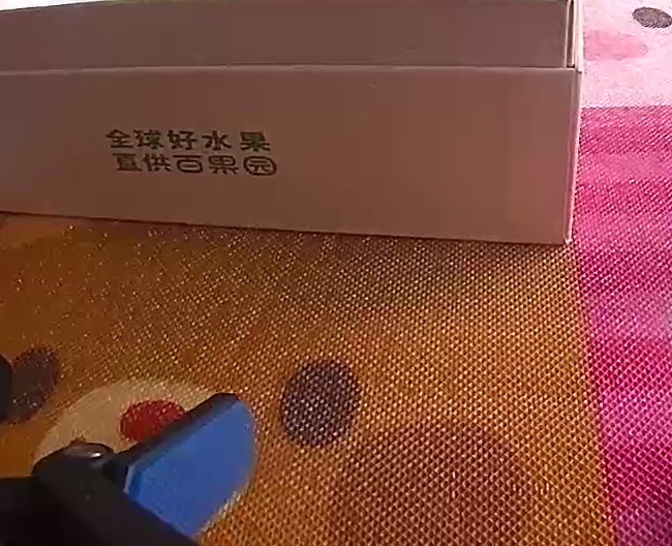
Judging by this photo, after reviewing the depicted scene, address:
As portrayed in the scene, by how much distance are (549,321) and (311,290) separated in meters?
0.058

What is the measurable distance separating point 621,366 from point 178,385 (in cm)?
10.0

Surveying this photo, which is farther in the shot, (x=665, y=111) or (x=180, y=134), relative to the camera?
(x=665, y=111)

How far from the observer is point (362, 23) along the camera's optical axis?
0.164 metres

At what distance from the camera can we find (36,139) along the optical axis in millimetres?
210

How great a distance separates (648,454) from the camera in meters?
0.142

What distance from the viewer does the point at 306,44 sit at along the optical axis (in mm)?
170

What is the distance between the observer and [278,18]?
168 mm

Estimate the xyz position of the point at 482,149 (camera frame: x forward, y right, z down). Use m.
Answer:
(0.176, 0.034, -0.029)

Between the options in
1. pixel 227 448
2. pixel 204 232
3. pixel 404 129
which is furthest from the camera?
pixel 204 232

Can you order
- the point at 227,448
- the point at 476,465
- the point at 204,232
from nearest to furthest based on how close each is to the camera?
1. the point at 227,448
2. the point at 476,465
3. the point at 204,232

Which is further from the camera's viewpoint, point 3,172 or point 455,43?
point 3,172

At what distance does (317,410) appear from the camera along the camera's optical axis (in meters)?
0.164

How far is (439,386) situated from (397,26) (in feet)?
0.257

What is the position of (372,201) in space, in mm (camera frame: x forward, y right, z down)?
(194, 9, -18)

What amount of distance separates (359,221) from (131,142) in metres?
0.065

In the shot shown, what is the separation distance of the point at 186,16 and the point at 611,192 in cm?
12.2

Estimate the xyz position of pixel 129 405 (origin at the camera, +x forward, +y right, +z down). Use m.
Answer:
(0.172, -0.048, 0.030)

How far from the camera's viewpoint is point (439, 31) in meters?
0.160

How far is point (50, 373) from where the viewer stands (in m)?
0.183

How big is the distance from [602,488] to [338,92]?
104mm

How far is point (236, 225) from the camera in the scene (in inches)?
8.34

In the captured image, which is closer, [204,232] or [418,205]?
[418,205]
